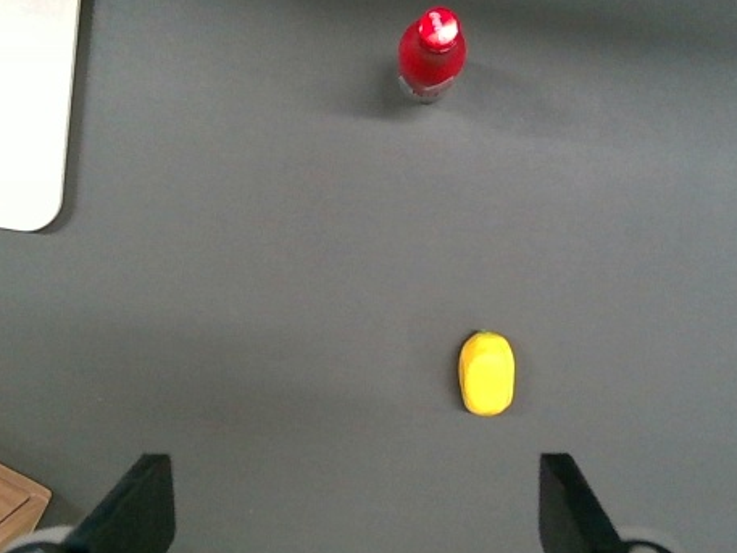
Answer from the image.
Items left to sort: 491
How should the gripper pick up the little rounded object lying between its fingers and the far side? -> Gently, closing on its narrower sides.
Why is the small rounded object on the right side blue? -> It isn't blue; it's yellow.
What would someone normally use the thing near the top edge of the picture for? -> Holding a drink
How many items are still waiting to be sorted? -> 491 items
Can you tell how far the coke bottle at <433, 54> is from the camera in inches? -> Approx. 15.9 in.
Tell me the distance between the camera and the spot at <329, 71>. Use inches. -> Approx. 22.4 in.
